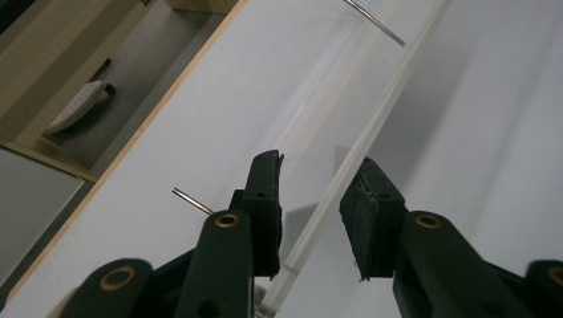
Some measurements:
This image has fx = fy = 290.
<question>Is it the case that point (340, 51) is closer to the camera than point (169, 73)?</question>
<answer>yes</answer>
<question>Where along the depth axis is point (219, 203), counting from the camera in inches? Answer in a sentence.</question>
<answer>I'd estimate 12.8 inches.</answer>
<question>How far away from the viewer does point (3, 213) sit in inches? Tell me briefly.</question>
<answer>About 44.1 inches from the camera.</answer>
